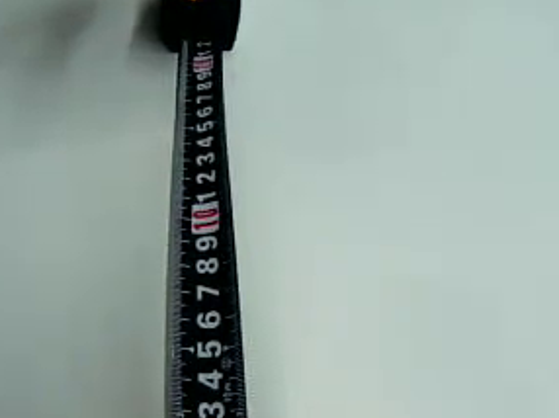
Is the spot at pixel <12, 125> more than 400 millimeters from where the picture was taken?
no

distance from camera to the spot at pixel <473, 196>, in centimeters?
19.2

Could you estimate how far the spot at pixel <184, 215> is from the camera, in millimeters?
151

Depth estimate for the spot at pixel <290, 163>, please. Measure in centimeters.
18.7

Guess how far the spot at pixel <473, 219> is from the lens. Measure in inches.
7.3

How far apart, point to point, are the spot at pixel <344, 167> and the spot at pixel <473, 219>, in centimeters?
6.7

